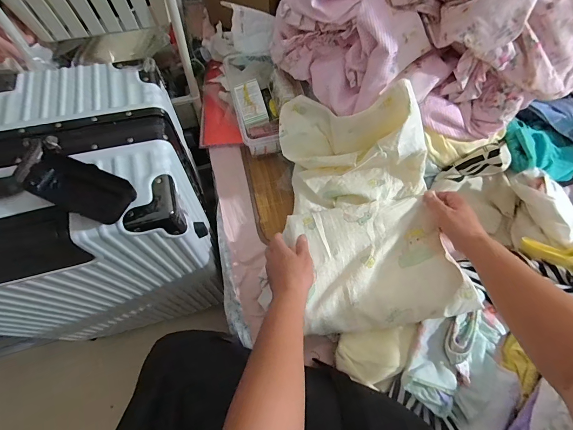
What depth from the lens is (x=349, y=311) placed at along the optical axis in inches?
18.95

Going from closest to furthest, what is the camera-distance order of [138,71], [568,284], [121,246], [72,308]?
[121,246]
[138,71]
[568,284]
[72,308]

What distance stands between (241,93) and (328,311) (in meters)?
0.437

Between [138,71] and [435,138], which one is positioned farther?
[435,138]

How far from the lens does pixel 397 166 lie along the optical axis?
1.759 feet

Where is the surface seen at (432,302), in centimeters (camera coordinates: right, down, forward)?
(23.2, 13.8, 48.5)

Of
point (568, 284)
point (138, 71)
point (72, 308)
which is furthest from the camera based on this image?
point (72, 308)

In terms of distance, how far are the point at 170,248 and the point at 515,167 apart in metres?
0.627

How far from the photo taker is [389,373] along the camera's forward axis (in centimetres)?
47.6

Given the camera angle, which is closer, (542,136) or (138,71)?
(138,71)

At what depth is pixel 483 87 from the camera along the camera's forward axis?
485 mm

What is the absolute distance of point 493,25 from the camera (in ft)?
1.276

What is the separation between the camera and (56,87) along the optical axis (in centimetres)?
41.0

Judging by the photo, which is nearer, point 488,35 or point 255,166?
point 488,35

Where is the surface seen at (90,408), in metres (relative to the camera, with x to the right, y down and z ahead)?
(-0.867, 0.855, 1.351)

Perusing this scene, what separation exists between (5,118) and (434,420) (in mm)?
736

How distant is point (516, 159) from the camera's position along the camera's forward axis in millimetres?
574

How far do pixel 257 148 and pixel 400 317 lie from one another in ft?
1.318

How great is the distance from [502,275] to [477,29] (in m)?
0.326

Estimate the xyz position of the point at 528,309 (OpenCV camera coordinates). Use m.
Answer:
(0.297, 0.116, 0.376)

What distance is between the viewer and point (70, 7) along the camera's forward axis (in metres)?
0.474

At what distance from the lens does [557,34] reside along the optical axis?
40.8cm

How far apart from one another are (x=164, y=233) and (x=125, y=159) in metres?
0.099
